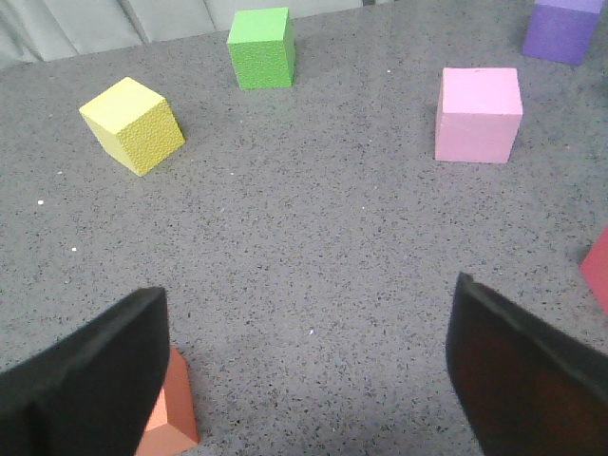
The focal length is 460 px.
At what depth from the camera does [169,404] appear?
0.277 meters

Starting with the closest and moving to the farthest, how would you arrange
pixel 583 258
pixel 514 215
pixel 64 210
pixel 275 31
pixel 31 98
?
pixel 583 258
pixel 514 215
pixel 64 210
pixel 275 31
pixel 31 98

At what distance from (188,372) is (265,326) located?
2.52 inches

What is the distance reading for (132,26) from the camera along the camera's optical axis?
1.963 feet

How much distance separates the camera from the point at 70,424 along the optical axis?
7.0 centimetres

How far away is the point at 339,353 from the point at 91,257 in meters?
0.237

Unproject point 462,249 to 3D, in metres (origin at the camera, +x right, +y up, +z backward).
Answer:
(0.127, -0.034, -0.377)

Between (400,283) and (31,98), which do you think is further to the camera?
(31,98)

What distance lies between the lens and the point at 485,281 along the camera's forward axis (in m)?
0.357

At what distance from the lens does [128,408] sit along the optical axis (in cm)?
8.8

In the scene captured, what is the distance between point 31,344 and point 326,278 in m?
0.239

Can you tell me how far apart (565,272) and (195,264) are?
294 millimetres

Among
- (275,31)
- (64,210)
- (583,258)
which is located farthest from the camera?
(275,31)

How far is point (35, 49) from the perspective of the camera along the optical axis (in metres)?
0.616

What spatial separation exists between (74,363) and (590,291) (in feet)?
1.200

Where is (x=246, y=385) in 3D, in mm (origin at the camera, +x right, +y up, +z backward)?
(-41, -126, -332)

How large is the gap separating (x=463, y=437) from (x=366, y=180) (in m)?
0.221

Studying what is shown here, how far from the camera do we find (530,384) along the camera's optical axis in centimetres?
7.9

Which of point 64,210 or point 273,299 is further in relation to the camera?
point 64,210

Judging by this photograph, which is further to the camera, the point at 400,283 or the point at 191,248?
the point at 191,248

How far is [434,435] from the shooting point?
29.8 cm

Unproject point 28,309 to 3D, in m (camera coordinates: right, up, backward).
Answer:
(-0.231, -0.085, -0.392)

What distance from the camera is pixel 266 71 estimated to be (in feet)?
1.687
